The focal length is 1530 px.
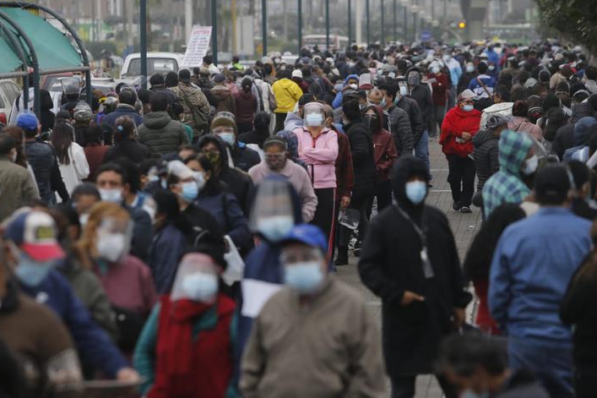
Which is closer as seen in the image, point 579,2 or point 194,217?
point 194,217

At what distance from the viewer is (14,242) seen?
240 inches

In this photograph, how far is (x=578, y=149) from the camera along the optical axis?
535 inches

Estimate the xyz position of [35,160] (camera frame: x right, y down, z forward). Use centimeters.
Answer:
(-211, -31, 1230)

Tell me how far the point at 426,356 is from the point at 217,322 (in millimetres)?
2038

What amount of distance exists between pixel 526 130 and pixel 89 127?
4312mm

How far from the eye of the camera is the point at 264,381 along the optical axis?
601 centimetres

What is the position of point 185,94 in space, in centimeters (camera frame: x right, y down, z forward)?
(-147, -136, 1999)

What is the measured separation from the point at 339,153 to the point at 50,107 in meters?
6.51

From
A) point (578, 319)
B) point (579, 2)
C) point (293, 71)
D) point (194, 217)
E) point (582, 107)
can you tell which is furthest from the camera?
point (293, 71)

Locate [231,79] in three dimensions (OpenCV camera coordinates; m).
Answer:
(-1.22, -2.19, 28.00)

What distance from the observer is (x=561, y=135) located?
1470cm

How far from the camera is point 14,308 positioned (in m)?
5.52

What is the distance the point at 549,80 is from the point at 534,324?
18288 millimetres

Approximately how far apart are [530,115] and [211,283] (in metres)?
10.5

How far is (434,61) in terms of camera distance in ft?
105

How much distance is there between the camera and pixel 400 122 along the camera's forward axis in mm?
17461

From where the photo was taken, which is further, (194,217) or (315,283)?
(194,217)

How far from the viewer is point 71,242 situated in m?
6.83

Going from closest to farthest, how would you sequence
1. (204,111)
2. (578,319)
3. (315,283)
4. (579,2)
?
(315,283)
(578,319)
(579,2)
(204,111)

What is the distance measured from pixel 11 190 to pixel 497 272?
14.7ft

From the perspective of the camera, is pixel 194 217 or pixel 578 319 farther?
pixel 194 217

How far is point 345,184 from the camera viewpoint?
14.0m
